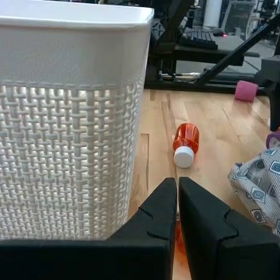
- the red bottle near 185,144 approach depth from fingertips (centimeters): 27.9
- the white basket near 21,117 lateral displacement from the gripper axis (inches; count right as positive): -2.8
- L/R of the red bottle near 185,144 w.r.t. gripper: right
